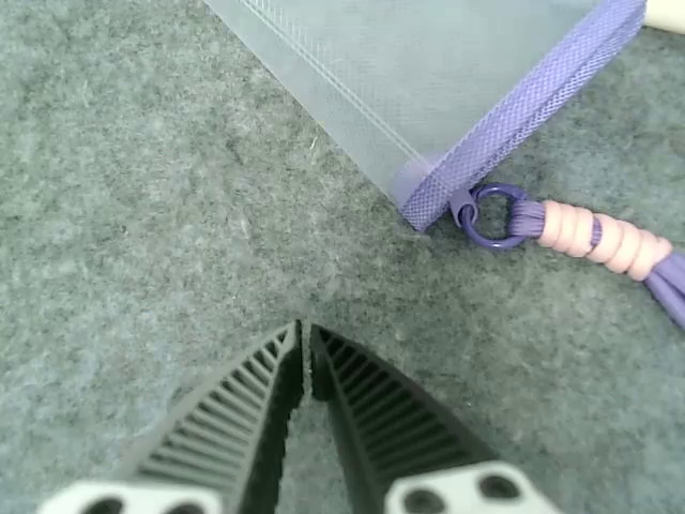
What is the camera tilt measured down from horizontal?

Approximately 75 degrees

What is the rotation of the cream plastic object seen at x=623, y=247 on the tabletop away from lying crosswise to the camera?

Approximately 20 degrees

